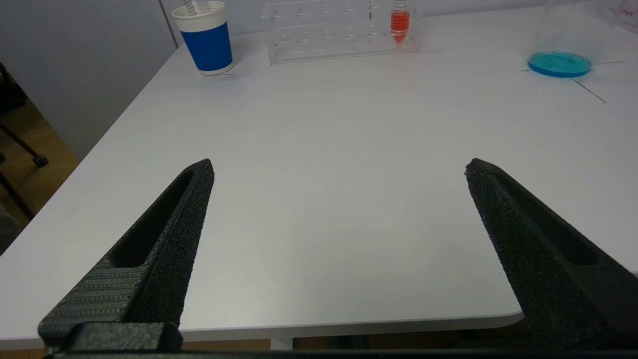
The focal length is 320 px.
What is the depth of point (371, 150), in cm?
33.4
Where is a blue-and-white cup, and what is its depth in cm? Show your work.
Position in the image: (202, 25)
Opposite edges: (185, 41), (229, 34)
Size in pixels = √((229 − 185)² + (41 − 34)²) = 45 px
True size ≈ 6.5 cm
Depth = focal length × true size ÷ size in pixels = 320 × 6.5 ÷ 45 = 46.2 cm
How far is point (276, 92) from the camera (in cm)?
45.4
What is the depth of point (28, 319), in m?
0.229
